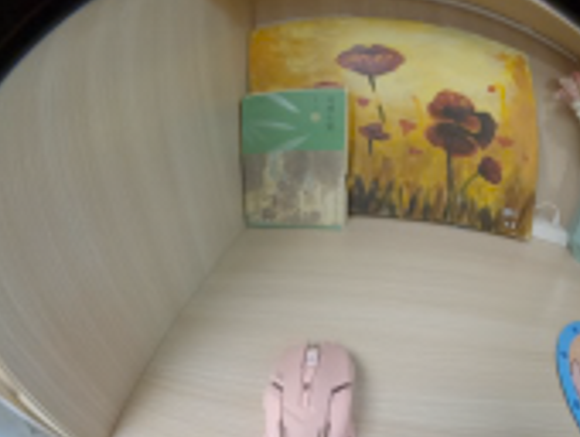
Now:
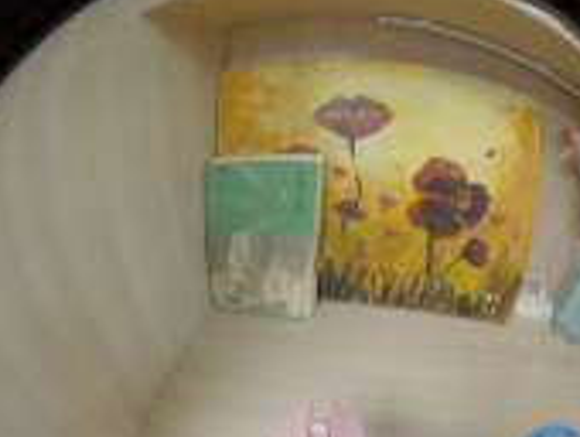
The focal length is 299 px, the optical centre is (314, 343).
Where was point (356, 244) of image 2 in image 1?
[382, 161]
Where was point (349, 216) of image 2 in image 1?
[374, 138]
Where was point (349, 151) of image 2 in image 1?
[370, 86]
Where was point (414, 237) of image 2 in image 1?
[434, 155]
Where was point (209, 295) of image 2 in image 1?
[243, 213]
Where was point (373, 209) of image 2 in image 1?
[395, 132]
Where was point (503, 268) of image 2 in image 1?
[517, 185]
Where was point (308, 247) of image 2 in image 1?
[340, 160]
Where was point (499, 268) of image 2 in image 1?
[514, 184]
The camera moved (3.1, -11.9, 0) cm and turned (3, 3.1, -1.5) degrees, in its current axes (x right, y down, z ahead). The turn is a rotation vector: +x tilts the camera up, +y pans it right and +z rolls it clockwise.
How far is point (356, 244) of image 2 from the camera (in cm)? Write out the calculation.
Match in image 1: (382, 161)
Lens distortion: too large to triangulate
Estimated depth ≈ 42.1 cm
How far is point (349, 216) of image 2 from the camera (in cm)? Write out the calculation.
Match in image 1: (374, 138)
Lens distortion: too large to triangulate
Estimated depth ≈ 40.1 cm
